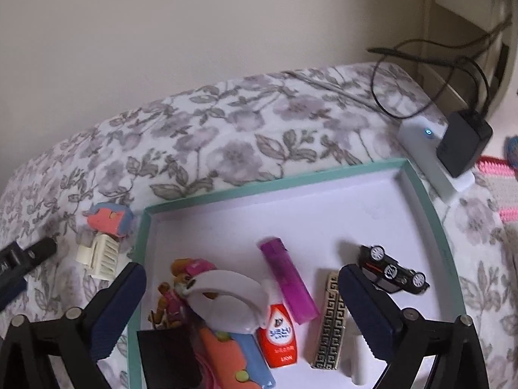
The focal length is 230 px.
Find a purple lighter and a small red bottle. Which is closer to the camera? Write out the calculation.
Purple lighter: at (288, 279), depth: about 18.3 cm
Small red bottle: at (279, 339), depth: about 14.8 cm
Comparison: 14.8 < 18.3
Answer: small red bottle
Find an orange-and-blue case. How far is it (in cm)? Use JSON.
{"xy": [235, 360], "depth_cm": 14.4}
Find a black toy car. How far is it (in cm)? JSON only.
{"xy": [391, 269], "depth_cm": 14.4}
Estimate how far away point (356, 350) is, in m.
0.126
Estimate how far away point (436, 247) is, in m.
0.154
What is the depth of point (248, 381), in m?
0.133
